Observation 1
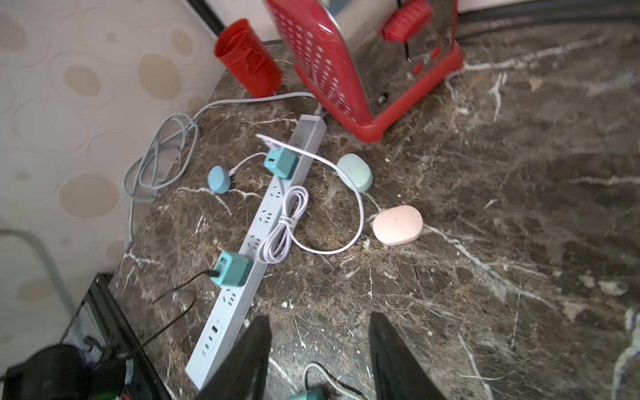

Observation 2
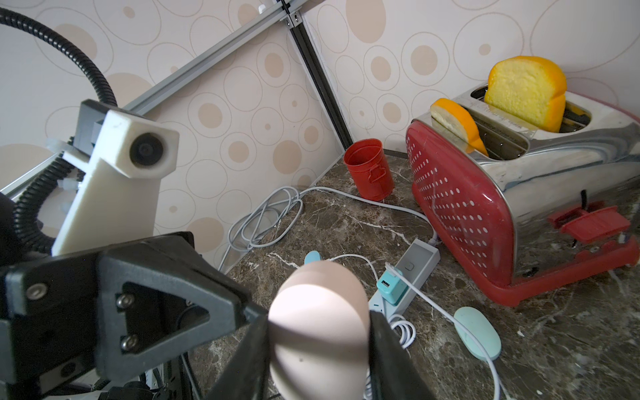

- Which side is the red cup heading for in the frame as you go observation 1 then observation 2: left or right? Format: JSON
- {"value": "right"}
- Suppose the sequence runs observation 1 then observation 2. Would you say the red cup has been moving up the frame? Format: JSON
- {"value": "no"}
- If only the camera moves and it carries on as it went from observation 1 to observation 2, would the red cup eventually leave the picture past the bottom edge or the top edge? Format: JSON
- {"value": "the bottom edge"}
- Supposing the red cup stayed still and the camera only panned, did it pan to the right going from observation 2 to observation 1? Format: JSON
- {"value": "yes"}
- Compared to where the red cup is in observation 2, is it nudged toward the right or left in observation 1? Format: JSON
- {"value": "left"}
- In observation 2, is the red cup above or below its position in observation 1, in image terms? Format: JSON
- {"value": "below"}
